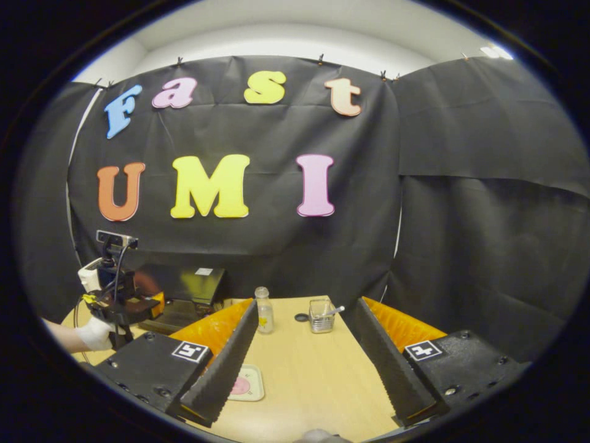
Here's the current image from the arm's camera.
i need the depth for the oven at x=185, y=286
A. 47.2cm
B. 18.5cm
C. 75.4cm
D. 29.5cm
A

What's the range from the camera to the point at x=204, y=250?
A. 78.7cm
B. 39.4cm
A

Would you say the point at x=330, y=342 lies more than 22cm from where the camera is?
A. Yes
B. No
A

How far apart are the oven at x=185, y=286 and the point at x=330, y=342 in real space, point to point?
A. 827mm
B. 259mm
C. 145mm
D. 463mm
D

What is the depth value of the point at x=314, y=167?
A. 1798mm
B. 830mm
B

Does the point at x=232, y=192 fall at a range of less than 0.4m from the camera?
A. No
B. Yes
A

